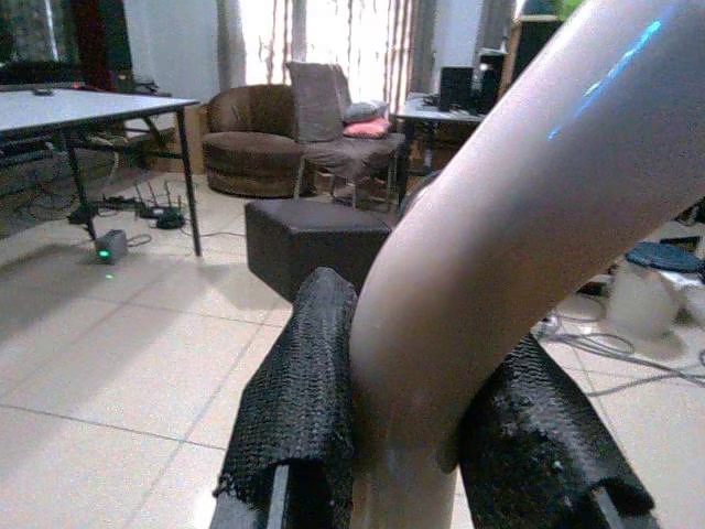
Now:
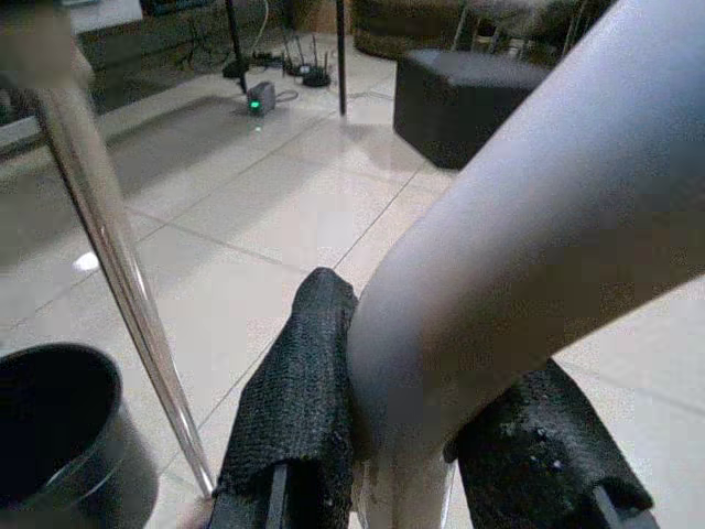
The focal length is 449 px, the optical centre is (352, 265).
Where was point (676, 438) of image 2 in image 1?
out of view
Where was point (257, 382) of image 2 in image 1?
on the gripper
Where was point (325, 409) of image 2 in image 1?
on the gripper
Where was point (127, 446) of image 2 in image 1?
out of view
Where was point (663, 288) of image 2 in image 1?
on the gripper
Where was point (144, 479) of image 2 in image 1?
out of view
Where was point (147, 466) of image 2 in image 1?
out of view
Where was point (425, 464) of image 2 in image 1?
on the gripper
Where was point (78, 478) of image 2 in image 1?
out of view
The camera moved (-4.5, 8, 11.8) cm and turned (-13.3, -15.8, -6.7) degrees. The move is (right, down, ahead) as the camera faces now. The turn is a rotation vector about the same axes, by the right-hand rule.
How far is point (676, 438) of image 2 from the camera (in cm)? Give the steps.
In image 1: out of view, so can't triangulate
Depth ≈ 77.2 cm
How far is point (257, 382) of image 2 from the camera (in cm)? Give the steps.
In image 1: it moves with the camera, so can't triangulate
Depth ≈ 6.6 cm
